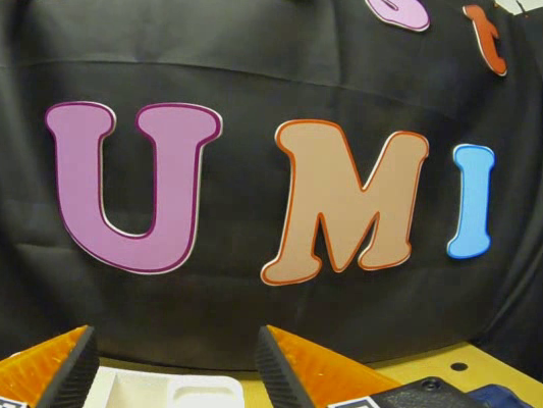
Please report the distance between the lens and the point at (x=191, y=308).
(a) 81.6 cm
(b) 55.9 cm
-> b
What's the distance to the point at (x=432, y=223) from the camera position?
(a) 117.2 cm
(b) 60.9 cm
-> b
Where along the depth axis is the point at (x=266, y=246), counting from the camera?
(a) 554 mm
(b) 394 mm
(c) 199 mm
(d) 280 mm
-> a
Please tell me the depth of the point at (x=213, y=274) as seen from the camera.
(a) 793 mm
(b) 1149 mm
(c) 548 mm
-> c
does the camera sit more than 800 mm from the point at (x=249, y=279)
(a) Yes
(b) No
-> b
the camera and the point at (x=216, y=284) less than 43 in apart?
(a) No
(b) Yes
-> b
